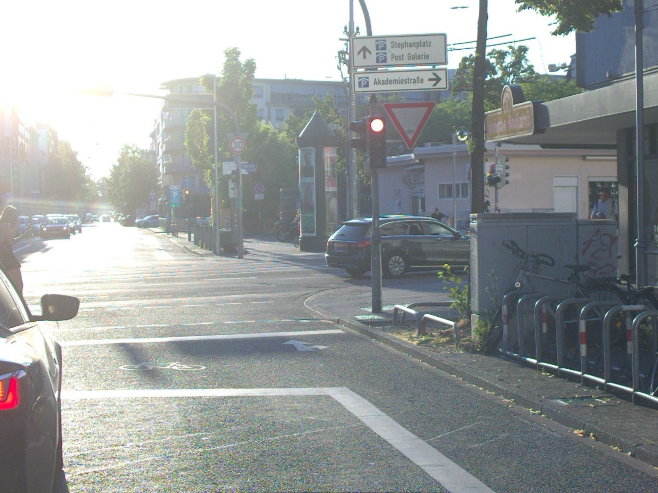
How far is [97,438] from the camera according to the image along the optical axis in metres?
9.86

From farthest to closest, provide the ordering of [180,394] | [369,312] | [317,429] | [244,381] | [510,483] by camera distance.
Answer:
[369,312] > [244,381] > [180,394] > [317,429] > [510,483]

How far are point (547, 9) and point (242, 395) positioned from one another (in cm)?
641

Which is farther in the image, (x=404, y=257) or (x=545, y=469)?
(x=404, y=257)

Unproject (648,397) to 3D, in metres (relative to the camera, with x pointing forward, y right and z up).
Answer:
(10.80, 2.45, -1.15)

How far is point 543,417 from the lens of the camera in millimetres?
11186

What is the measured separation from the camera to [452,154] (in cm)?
5765

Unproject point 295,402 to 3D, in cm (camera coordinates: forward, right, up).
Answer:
(1192, -28, -131)

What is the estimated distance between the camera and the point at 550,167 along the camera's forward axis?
57.4 metres

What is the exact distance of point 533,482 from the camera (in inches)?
329

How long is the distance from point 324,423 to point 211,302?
14.9m

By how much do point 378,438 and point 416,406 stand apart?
1.61 meters

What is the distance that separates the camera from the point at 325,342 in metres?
17.7

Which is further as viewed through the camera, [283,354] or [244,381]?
[283,354]

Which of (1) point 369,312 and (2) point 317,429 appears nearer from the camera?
(2) point 317,429

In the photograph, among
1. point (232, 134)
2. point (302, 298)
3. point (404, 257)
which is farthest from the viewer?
point (232, 134)

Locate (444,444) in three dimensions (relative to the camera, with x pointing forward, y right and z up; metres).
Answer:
(9.73, 0.80, -1.36)

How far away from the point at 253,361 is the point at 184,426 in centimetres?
479

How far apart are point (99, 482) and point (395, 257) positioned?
81.3ft

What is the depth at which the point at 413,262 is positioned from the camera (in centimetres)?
3314

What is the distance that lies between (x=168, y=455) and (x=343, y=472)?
130 cm

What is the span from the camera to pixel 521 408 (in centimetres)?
1169

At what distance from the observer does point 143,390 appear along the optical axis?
12.7 m
